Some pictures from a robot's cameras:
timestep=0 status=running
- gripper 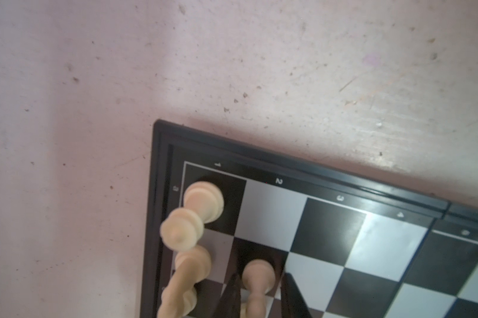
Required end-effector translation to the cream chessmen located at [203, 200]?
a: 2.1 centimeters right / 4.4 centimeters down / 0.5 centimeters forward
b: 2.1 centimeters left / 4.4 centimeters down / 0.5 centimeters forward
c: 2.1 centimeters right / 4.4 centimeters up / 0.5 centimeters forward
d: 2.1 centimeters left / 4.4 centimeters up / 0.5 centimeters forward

d: 2.1 centimeters left / 4.4 centimeters up / 0.5 centimeters forward

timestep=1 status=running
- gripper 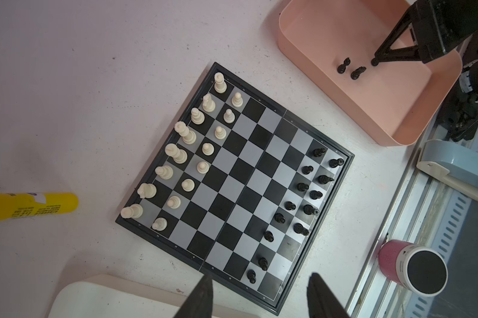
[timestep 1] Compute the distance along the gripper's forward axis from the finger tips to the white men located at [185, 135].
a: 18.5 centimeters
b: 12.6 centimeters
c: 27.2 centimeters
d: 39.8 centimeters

a: 18.5 centimeters

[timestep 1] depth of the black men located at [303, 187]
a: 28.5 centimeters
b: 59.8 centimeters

a: 28.5 centimeters

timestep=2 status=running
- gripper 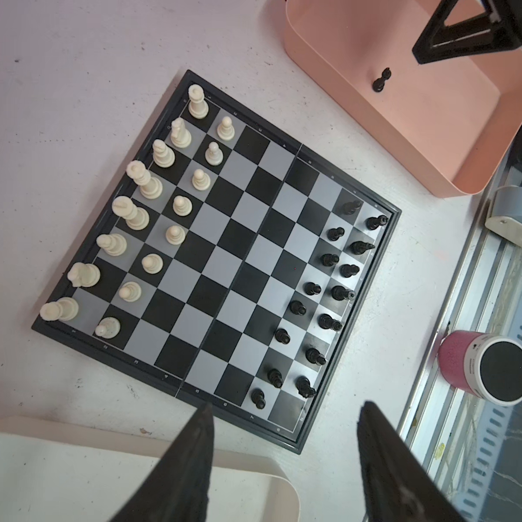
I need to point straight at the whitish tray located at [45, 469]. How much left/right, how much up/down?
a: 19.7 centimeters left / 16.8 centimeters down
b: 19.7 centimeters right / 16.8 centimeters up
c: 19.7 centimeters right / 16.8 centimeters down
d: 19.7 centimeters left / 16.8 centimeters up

a: 19.7 centimeters left / 16.8 centimeters down

